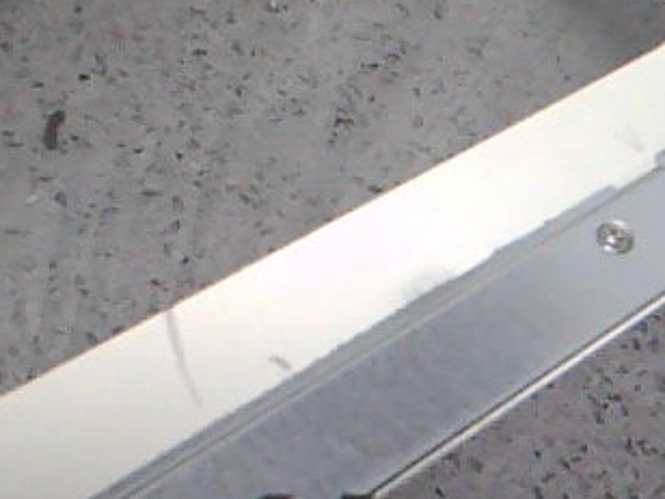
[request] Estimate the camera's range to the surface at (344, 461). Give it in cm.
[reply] 14.1 centimetres
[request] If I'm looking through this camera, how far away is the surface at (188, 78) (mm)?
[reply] 208 millimetres
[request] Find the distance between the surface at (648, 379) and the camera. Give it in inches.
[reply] 7.8 inches
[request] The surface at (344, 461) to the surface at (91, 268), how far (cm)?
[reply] 6.6 centimetres
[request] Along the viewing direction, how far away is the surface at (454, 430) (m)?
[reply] 0.146 metres
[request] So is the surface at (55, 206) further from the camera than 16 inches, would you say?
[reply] no
